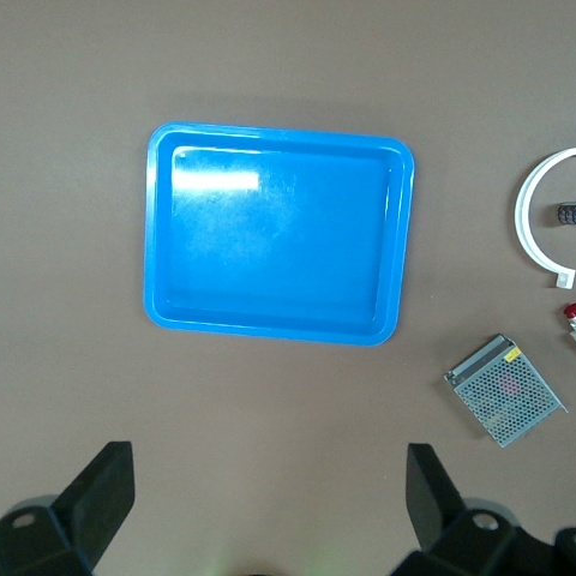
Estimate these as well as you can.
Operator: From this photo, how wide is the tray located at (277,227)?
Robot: ~333 mm
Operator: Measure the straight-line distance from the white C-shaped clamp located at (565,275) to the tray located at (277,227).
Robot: ~382 mm
